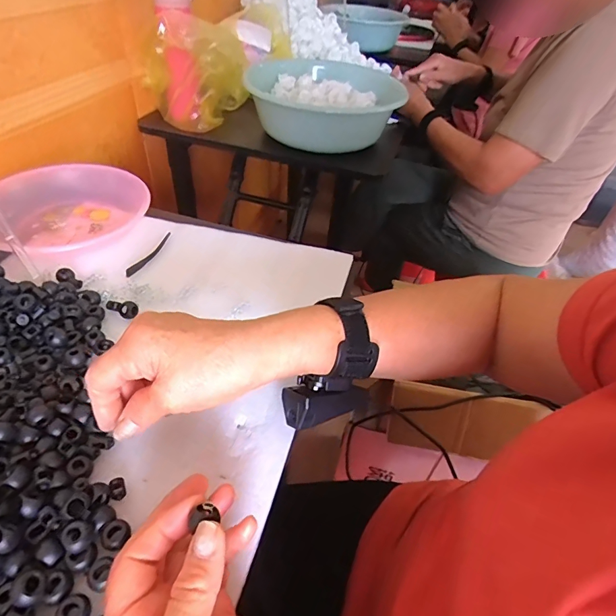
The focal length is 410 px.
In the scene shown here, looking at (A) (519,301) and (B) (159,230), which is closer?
(A) (519,301)

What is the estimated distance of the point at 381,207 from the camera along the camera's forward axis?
1159 millimetres

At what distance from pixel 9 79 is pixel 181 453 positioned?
54.9 cm

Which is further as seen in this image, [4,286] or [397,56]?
[397,56]

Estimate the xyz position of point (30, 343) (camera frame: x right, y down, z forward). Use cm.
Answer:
(-24.7, 3.2, 36.6)

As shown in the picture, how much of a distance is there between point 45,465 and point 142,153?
0.72 m

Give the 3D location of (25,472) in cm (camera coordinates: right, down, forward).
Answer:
(-18.9, 11.0, 27.4)

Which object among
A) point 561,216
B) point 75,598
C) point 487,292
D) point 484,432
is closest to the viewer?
point 75,598

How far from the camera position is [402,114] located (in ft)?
2.88

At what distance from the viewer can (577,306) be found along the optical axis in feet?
0.91

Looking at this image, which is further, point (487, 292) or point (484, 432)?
point (484, 432)

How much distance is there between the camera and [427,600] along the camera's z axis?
0.889ft

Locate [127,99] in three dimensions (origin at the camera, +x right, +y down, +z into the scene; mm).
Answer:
(-343, -396, 778)

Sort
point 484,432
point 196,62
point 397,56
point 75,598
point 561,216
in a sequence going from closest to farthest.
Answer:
1. point 75,598
2. point 484,432
3. point 196,62
4. point 561,216
5. point 397,56

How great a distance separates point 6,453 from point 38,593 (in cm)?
9.9

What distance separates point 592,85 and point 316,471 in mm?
926

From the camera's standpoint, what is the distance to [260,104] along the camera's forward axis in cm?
70.7

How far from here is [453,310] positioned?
1.075ft

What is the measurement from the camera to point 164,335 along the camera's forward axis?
253 mm

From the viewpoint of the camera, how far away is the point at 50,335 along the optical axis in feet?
1.19

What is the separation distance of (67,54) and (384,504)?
0.78 meters

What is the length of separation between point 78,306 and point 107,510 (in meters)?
0.20

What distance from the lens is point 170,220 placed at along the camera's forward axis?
1.756ft
